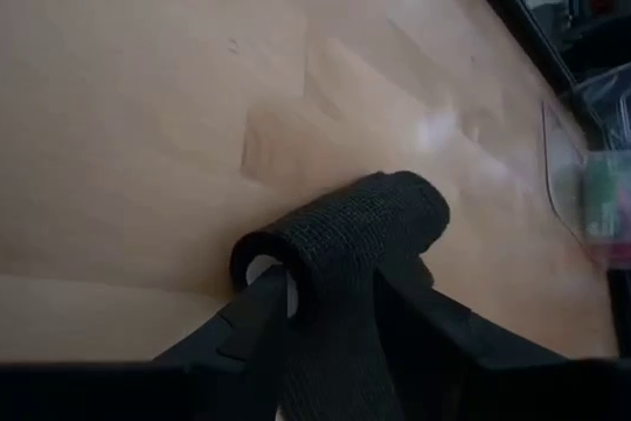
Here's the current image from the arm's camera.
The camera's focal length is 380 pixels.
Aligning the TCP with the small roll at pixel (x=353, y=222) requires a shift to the right.
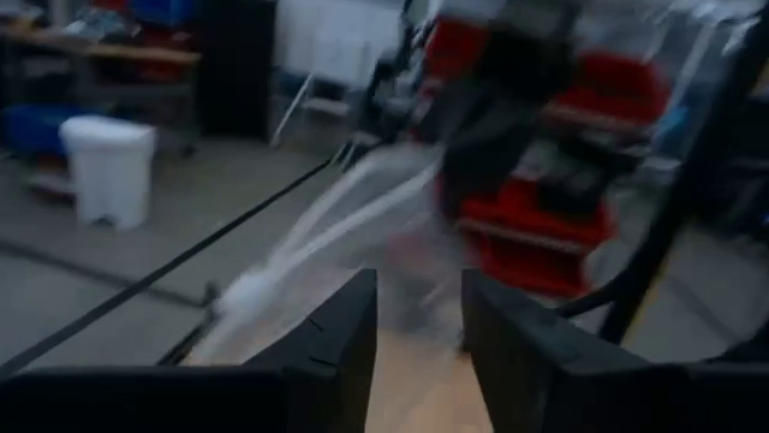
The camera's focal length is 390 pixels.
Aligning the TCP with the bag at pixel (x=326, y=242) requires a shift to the left.
